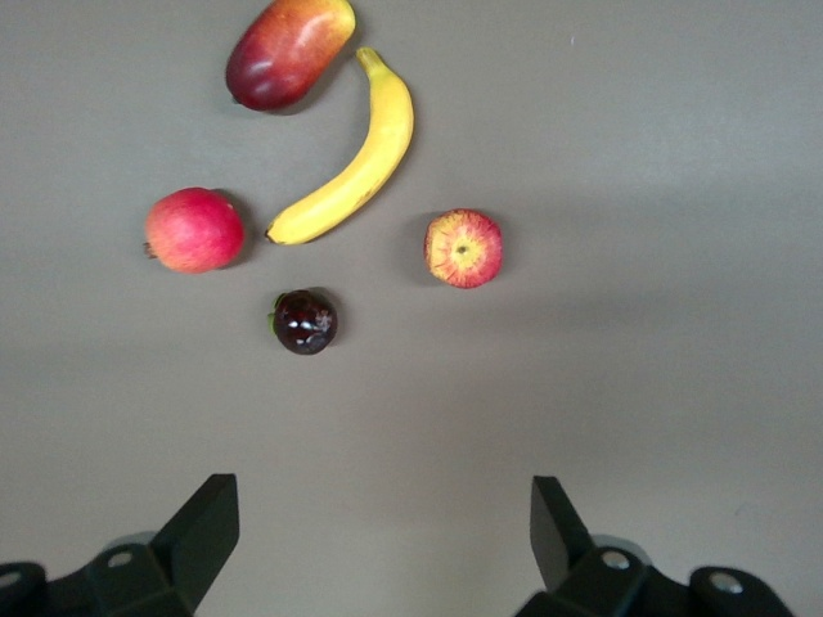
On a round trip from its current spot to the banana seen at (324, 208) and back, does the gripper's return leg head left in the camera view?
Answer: No.
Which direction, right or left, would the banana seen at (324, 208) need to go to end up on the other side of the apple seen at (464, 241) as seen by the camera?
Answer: Right.
